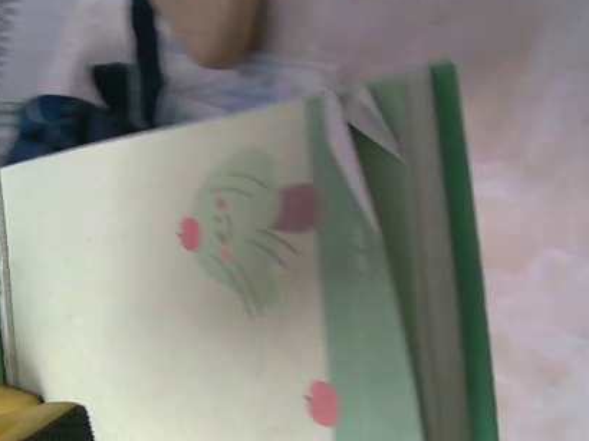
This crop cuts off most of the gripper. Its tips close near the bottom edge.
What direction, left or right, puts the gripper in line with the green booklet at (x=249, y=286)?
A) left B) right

A)

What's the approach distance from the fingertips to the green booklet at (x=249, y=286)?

17 mm

